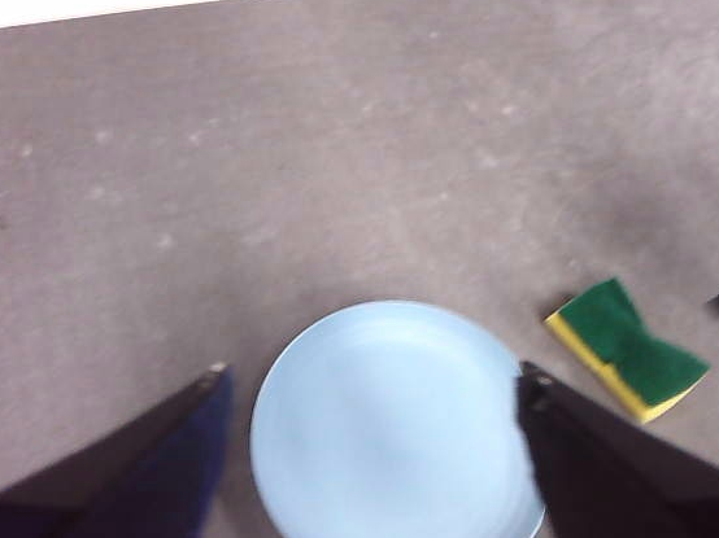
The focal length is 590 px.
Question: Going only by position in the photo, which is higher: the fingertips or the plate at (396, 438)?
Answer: The fingertips

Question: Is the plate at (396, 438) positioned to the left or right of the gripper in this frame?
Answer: Right

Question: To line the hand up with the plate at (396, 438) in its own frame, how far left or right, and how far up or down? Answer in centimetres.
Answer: 1.5cm to the right and 18.6cm down

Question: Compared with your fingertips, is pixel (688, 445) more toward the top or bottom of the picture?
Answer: Bottom

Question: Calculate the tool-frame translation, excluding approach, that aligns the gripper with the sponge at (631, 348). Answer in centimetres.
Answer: 19.2cm to the right and 14.2cm down

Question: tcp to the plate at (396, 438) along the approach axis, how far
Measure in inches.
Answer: ~8.9in

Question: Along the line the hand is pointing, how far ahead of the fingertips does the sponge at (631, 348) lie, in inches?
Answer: ~10.9in

